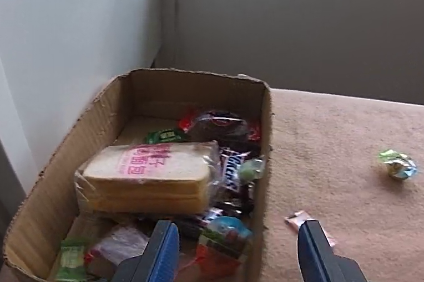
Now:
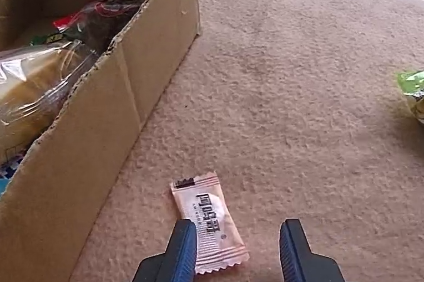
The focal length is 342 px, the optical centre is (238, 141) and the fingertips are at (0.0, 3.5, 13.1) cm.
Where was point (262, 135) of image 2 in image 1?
[320, 191]
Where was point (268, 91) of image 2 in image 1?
[315, 168]
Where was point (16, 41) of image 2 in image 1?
[123, 132]
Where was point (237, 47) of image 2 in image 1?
[288, 144]
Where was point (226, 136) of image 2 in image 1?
[302, 192]
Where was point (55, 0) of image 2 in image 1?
[151, 105]
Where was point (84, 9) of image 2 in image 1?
[201, 118]
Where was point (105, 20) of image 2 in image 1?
[216, 128]
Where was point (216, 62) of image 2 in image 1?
[280, 153]
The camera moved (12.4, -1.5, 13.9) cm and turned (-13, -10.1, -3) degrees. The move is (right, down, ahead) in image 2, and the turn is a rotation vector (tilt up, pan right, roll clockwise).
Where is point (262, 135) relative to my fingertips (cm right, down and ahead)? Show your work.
Same point in image 1: (320, 191)
Lens distortion: small
With the camera's turn undone = (320, 191) rotated by (13, 10.1, 3) degrees = (386, 120)
Shift in x = 386 − 262 = 124 px
Pixels from centre = 386 − 238 = 148 px
Depth = (focal length × move right − pixels from centre × move ahead) ÷ shift = (342 × 12.4 − 148 × 13.9) ÷ 124 = (4240.8 − 2057.2) ÷ 124 = 2183.6 ÷ 124 = 17.6 cm
Right of the camera = (x − centre x) × depth ÷ focal length = (262 − 238) × 17.6 ÷ 342 = 1.2 cm
Down from the camera = (y − centre y) × depth ÷ focal length = (135 − 141) × 17.6 ÷ 342 = -0.3 cm
From the fingertips = (right, down, depth) − fingertips = (1.2, -0.3, 17.6) − (0.0, 3.5, 13.1) = (1.2, -3.8, 4.5) cm
Would the fingertips close on that exact spot? no
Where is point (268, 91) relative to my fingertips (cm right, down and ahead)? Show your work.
Same point in image 1: (315, 168)
Lens distortion: small
With the camera's turn undone = (315, 168) rotated by (13, 10.1, 3) degrees = (383, 95)
Shift in x = 383 − 268 = 115 px
Pixels from centre = 383 − 238 = 145 px
Depth = (focal length × move right − pixels from centre × move ahead) ÷ shift = (342 × 12.4 − 145 × 13.9) ÷ 115 = (4240.8 − 2015.5) ÷ 115 = 2225.3 ÷ 115 = 19.4 cm
Right of the camera = (x − centre x) × depth ÷ focal length = (268 − 238) × 19.4 ÷ 342 = 1.7 cm
Down from the camera = (y − centre y) × depth ÷ focal length = (91 − 141) × 19.4 ÷ 342 = -2.8 cm
From the fingertips = (right, down, depth) − fingertips = (1.7, -2.8, 19.4) − (0.0, 3.5, 13.1) = (1.7, -6.3, 6.3) cm
Would the fingertips close on that exact spot? no
